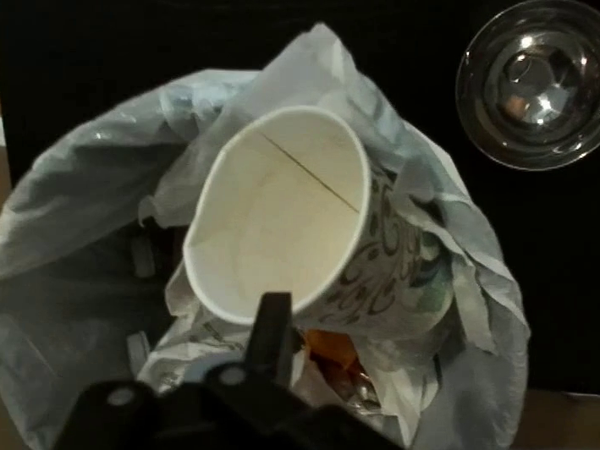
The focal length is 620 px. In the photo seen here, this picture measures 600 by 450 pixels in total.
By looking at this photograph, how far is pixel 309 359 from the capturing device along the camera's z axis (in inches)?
14.26

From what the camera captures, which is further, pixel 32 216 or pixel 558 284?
pixel 558 284

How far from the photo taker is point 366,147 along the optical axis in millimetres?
250

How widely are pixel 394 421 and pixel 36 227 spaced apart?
0.23 meters

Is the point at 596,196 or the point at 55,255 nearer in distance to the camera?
the point at 55,255

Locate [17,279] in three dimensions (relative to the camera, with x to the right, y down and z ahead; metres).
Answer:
(-0.145, 0.028, 0.329)

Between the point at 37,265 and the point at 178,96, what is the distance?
0.437 ft

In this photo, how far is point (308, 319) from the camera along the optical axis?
22.6 centimetres

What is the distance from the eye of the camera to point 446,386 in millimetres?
363

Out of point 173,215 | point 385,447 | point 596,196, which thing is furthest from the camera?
point 596,196

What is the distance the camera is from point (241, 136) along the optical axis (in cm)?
26.1

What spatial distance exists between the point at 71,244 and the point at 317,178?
0.514 feet

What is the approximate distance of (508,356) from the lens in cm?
28.1

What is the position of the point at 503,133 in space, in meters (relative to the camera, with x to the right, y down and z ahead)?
(0.154, -0.069, 0.462)

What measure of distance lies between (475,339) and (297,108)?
143 mm

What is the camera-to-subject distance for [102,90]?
0.56 meters

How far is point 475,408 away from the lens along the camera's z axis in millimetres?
321

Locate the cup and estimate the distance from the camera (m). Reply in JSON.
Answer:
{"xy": [278, 214], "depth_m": 0.272}
